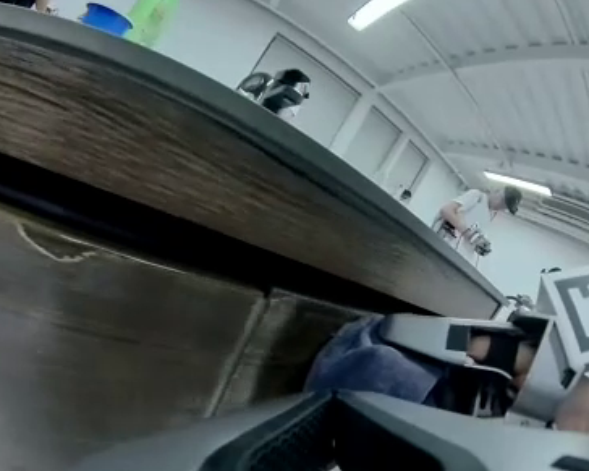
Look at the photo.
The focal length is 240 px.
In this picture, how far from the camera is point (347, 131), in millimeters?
Roughly 3811 mm.
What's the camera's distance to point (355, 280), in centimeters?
Approximately 17.4 cm.
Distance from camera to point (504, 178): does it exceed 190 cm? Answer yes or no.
yes
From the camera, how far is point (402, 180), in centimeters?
436.4 cm from the camera.
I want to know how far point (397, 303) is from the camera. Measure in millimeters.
Its depth is about 215 mm.
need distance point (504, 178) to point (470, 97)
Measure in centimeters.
Best guess: 165.8 cm.
